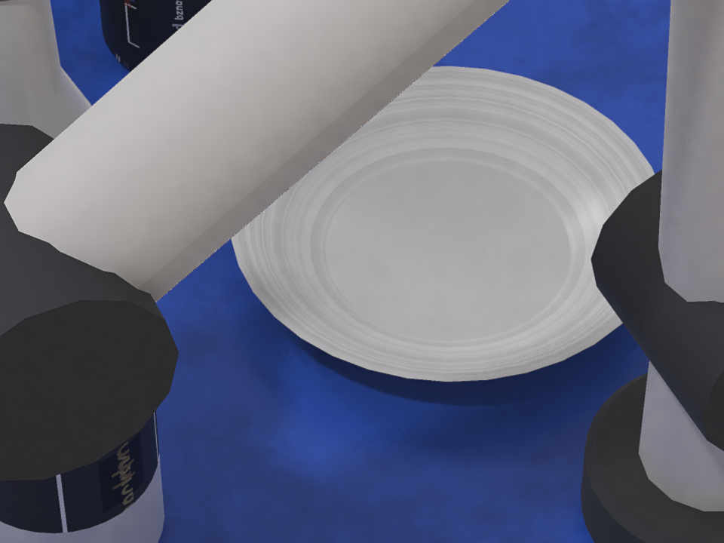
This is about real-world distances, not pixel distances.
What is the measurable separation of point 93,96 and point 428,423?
0.243 meters

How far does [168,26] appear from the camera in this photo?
1.237 meters

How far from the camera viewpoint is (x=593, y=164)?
1.213 metres

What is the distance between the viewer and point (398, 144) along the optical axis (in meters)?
1.232

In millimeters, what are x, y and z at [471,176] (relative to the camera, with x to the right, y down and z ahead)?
(48, -42, 1225)

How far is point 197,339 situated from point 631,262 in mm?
232

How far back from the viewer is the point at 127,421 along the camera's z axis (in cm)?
86.1

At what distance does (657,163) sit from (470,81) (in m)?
0.091

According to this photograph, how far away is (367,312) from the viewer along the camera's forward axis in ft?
3.838

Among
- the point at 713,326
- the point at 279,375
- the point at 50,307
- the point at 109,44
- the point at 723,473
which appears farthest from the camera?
the point at 109,44

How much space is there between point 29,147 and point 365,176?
37.4cm

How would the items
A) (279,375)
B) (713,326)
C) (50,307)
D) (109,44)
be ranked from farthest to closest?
(109,44), (279,375), (713,326), (50,307)

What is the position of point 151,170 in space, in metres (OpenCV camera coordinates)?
(-0.062, -0.030, 0.820)

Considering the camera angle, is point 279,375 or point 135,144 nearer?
point 135,144

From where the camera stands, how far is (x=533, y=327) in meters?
1.160

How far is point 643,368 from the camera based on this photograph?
3.787 ft

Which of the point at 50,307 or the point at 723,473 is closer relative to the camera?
the point at 50,307

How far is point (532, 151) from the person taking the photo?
122.7 cm

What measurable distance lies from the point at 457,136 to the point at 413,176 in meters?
0.028

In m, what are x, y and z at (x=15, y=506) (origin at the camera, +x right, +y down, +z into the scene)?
(-0.129, 0.087, 1.035)

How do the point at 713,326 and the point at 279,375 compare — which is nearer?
the point at 713,326

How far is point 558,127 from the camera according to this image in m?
1.226

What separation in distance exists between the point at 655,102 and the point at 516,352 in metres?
0.178
